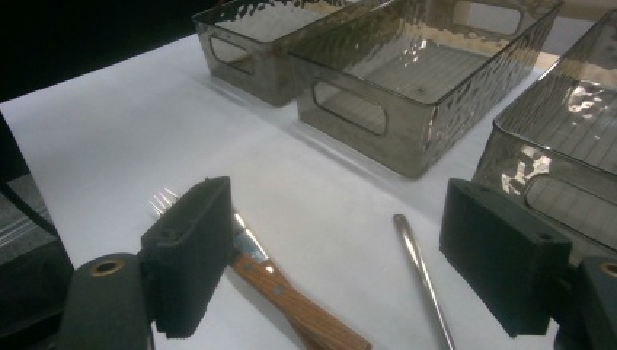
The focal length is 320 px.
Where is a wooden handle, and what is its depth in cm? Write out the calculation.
Location: (326, 330)
Edges: (291, 318), (306, 298)
Apparent size = √((306 - 291)² + (318 - 298)²) = 25 px
True size ≈ 1.3 cm
Depth = focal length · true size / apparent size = 320 · 1.3 / 25 = 16.6 cm
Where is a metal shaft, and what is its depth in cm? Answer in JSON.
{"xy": [402, 222], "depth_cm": 24.1}
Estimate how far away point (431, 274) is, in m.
0.211
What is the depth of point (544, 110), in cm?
29.7
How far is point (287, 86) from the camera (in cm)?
36.1
